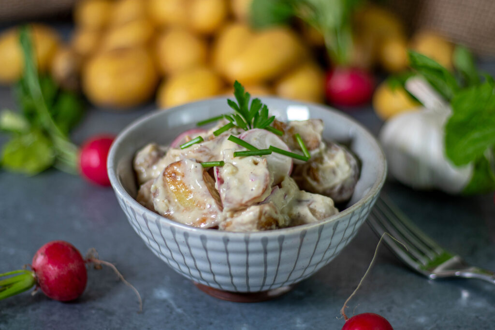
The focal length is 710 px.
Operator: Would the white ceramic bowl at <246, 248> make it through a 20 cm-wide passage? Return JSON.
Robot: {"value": true}
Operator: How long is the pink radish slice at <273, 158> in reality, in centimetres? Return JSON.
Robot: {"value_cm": 2.7}
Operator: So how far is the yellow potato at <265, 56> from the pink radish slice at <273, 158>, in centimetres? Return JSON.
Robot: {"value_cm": 22.0}
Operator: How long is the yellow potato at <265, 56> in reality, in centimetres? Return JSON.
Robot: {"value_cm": 6.1}
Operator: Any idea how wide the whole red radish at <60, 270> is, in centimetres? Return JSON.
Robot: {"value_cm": 3.0}
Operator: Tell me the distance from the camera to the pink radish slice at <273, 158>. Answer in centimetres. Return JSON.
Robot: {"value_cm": 32.5}
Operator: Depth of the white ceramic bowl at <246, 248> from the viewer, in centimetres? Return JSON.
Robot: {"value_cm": 29.7}
